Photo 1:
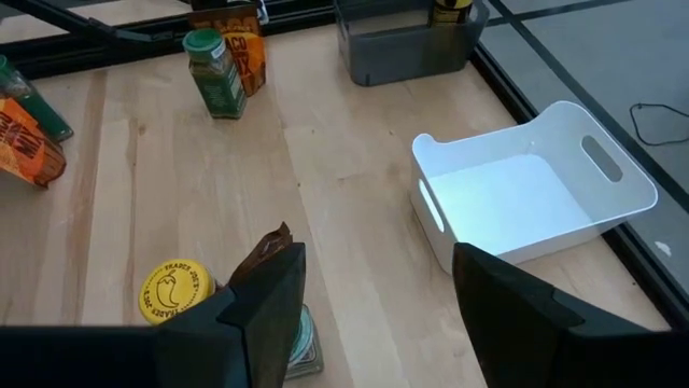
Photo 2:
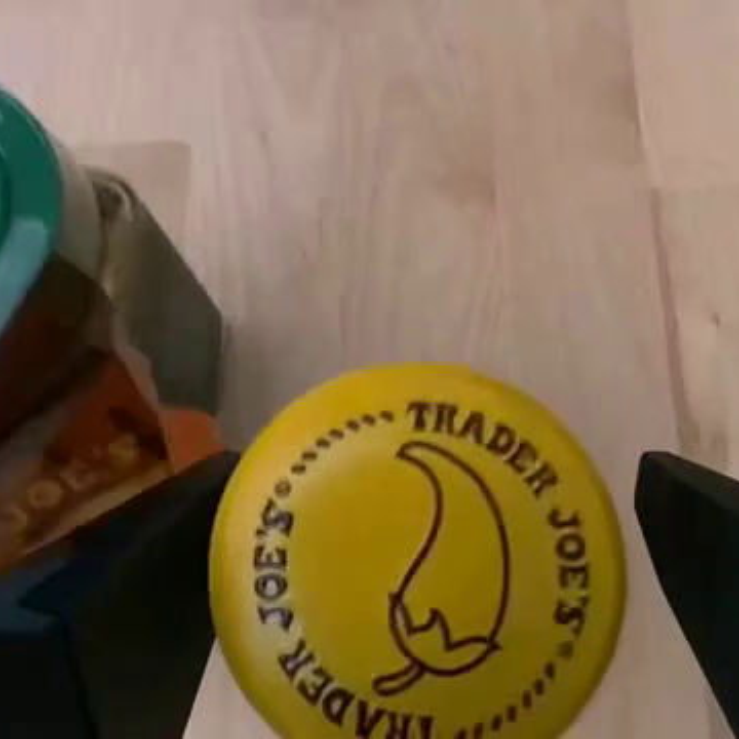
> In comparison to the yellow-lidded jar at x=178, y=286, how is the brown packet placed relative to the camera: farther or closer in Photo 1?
Farther
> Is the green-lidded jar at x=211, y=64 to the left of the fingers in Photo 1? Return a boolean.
True
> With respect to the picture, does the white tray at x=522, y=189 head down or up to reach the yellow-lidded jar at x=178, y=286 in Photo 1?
Down
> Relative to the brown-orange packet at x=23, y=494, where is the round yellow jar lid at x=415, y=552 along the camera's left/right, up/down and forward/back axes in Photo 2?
Right 5.2 cm, down 0.3 cm and back 1.7 cm
